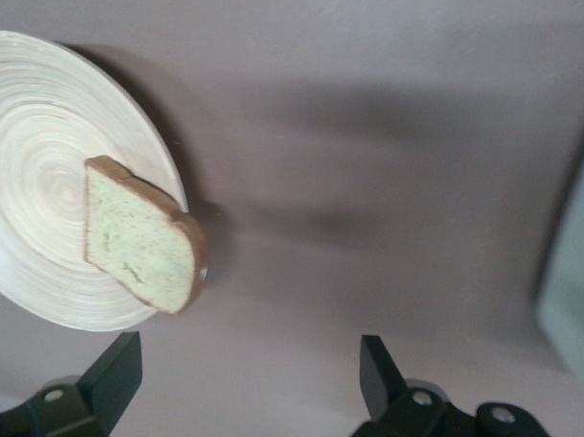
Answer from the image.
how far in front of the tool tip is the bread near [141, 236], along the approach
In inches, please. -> 6.5
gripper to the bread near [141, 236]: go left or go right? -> left
